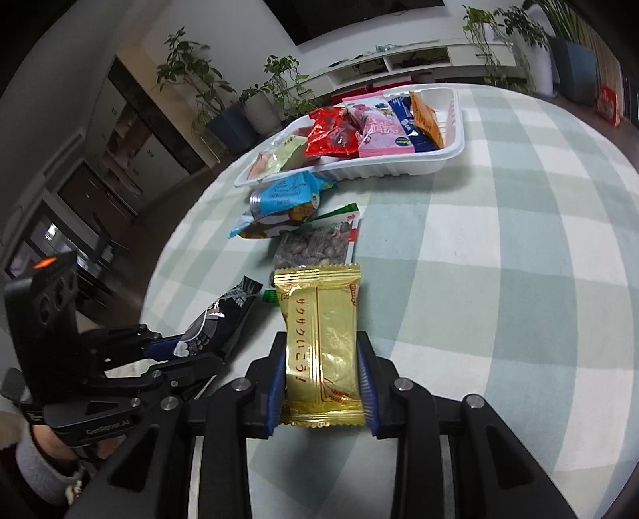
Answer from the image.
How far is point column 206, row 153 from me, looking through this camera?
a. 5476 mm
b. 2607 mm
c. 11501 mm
b
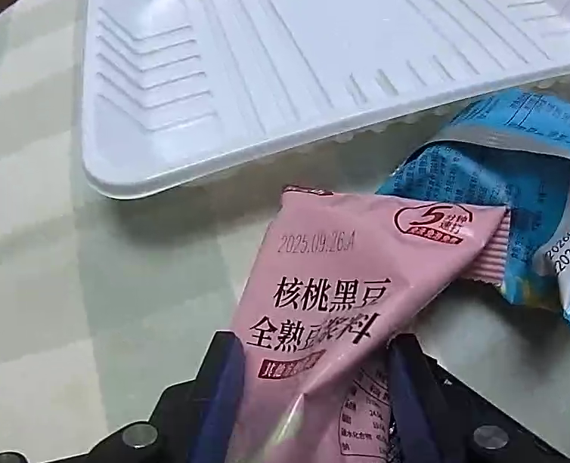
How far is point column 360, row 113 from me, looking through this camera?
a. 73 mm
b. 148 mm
b
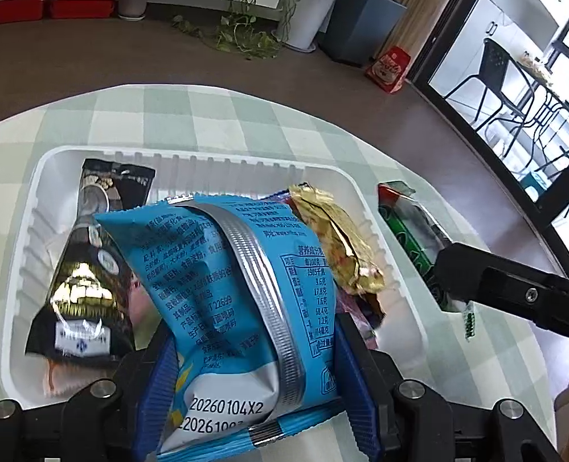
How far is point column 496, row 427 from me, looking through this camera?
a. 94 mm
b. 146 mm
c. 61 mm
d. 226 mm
c
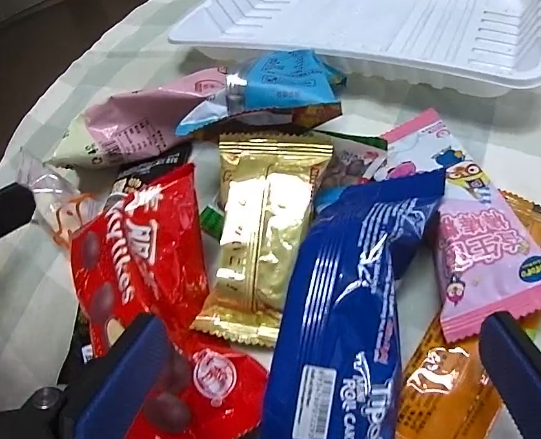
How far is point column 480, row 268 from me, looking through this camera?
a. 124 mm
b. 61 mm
a
